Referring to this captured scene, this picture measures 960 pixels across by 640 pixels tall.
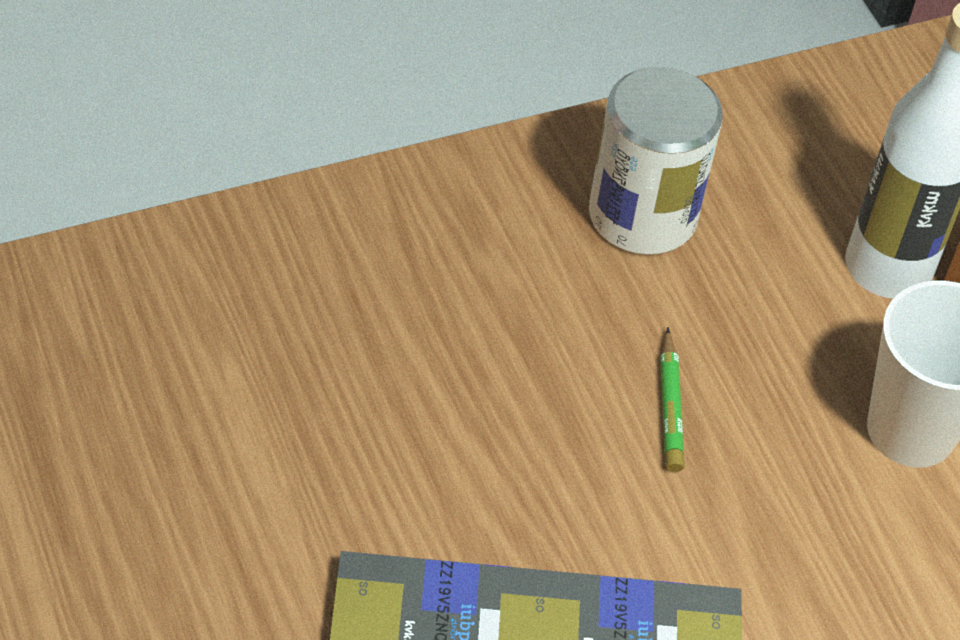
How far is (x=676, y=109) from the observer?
4.549 ft

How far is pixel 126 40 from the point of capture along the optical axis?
2755 mm

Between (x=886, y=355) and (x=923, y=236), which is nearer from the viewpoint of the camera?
(x=886, y=355)

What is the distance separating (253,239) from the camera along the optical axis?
1.438 metres

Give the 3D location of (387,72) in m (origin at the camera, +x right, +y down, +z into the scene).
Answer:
(-0.117, -0.312, 2.755)

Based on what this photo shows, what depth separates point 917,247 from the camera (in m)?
1.406

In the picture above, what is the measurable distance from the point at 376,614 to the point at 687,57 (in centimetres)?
166.3

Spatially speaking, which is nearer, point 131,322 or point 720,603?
point 720,603

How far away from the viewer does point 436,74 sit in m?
2.759

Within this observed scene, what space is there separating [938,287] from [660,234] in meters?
0.195

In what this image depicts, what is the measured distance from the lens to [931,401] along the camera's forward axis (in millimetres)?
1297

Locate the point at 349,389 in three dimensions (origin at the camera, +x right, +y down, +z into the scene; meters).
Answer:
(-0.082, 0.044, 1.371)

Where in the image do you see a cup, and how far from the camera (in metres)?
[908,398], 1.306 metres

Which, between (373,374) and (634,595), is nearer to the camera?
(634,595)

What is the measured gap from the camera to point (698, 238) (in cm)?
146.7

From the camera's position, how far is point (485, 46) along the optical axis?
279.5cm

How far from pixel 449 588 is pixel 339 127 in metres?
1.480

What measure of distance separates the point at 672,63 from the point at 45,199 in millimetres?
812
